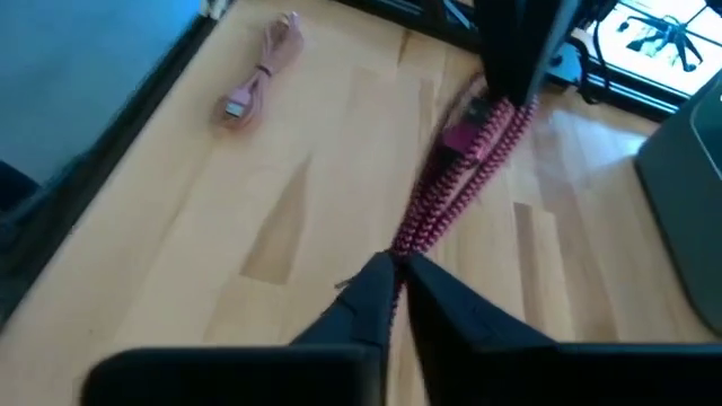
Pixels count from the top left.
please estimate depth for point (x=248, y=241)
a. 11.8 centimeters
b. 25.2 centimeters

b

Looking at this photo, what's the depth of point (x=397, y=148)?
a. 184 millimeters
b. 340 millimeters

b

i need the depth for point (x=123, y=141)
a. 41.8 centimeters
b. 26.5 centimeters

b

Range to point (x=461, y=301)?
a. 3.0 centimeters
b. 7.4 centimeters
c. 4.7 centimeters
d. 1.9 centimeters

b

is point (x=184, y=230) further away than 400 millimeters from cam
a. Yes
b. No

b

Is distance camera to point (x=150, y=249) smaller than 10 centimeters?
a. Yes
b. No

b

